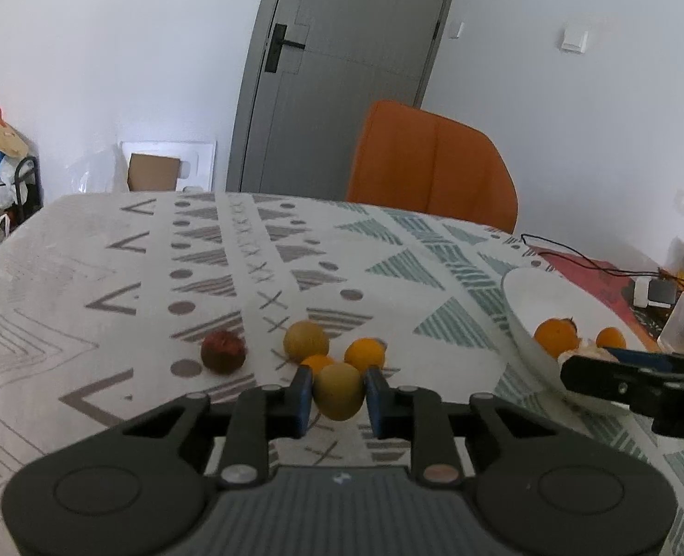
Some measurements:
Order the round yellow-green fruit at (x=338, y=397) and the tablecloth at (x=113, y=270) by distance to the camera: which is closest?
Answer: The round yellow-green fruit
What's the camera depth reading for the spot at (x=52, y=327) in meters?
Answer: 0.164 m
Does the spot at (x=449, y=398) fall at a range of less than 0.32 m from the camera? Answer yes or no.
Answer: Yes
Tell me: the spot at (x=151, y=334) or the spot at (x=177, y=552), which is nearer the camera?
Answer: The spot at (x=177, y=552)
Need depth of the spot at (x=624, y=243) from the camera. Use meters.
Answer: 0.699 m
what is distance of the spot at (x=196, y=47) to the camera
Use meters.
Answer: 1.137 m
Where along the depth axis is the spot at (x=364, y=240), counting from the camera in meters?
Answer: 0.366 m
